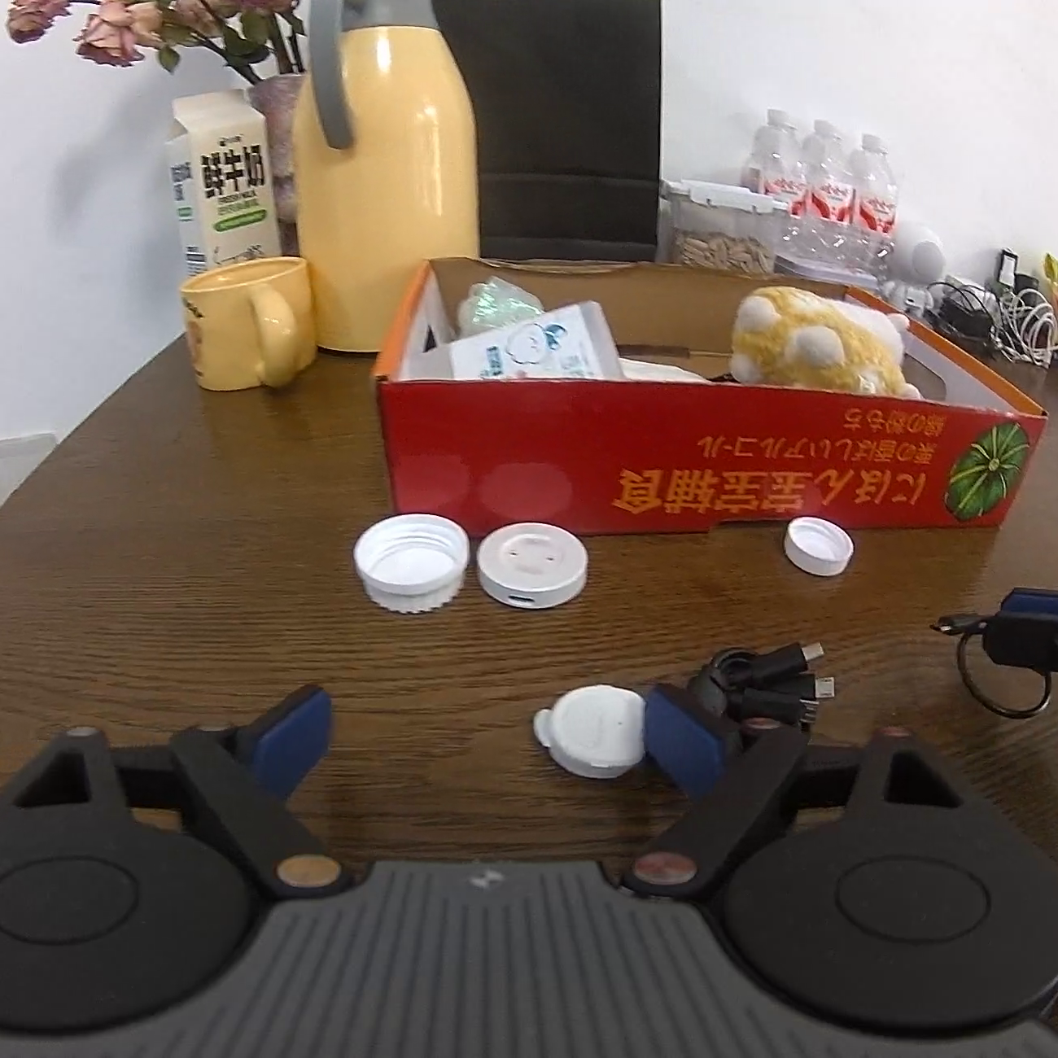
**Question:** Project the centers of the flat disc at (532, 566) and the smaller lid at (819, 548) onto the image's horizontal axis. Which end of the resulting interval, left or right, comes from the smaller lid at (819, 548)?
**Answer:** Right.

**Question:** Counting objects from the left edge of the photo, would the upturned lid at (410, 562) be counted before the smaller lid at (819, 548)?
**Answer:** Yes.

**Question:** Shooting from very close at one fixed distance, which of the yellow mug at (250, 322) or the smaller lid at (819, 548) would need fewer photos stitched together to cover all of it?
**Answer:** The smaller lid.

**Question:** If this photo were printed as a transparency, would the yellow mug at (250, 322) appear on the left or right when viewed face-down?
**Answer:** Right.

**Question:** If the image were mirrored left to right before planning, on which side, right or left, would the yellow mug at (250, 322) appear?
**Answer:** Right.

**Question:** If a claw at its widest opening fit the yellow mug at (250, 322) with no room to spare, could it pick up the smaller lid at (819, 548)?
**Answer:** Yes.

